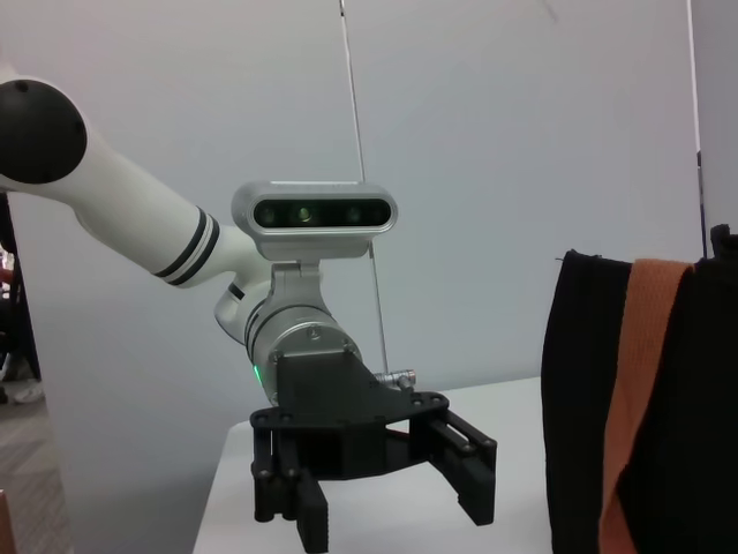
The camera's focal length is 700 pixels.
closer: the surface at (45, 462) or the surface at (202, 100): the surface at (202, 100)
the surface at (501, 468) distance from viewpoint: 0.63 metres
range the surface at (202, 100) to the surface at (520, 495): 0.53 metres
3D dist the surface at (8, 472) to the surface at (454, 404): 2.68 metres
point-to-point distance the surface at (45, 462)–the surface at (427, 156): 2.73 metres
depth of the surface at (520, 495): 0.57 metres
